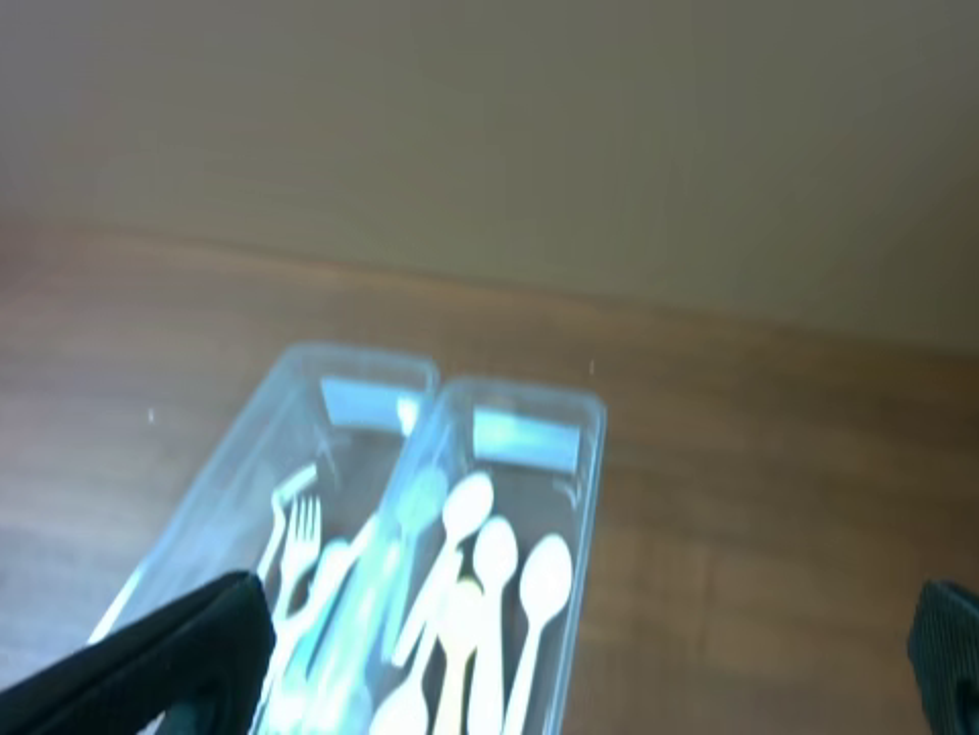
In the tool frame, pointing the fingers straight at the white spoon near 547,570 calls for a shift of 3.4 cm left and 28.0 cm down.
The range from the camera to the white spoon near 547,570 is 50.3 cm.
